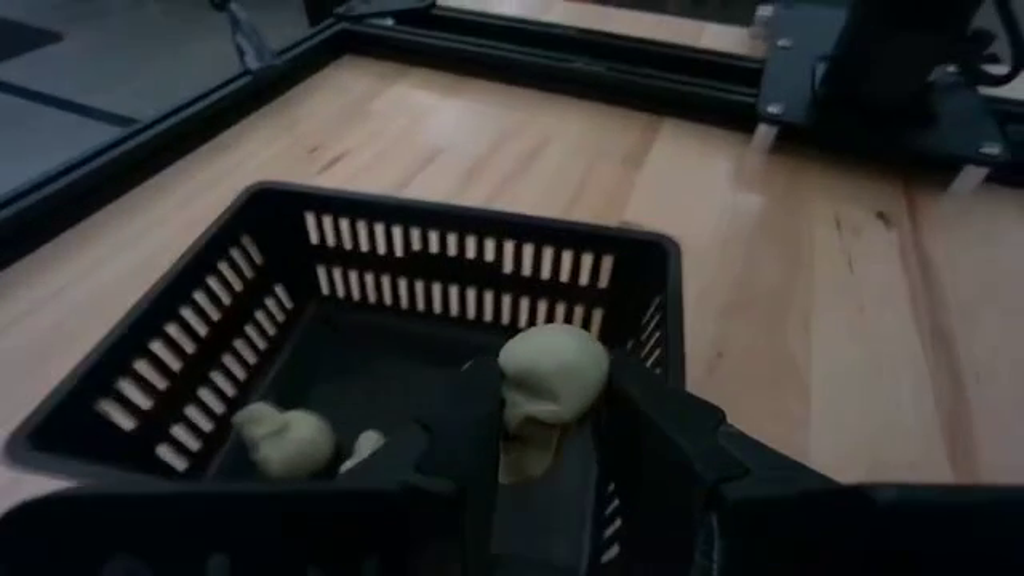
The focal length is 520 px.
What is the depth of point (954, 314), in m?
0.217
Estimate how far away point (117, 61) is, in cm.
235.8
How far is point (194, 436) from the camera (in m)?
0.163
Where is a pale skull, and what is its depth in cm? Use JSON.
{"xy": [552, 360], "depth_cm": 9.7}
